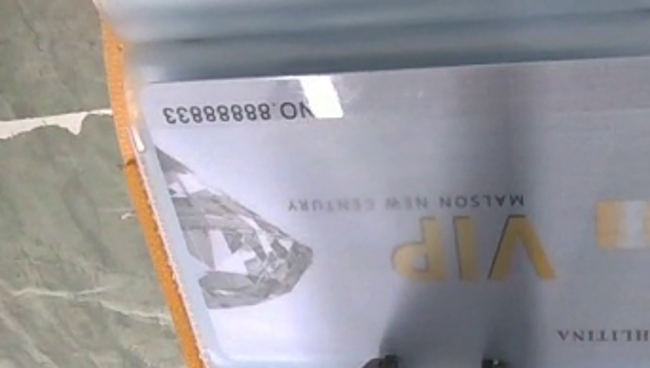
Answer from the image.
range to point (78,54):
6.1 inches.
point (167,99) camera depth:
5.3 inches.
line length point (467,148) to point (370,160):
0.6 inches.
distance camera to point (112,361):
6.9 inches.
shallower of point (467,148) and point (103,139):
Point (467,148).
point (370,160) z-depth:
5.1 inches.
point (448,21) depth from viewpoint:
4.7 inches.
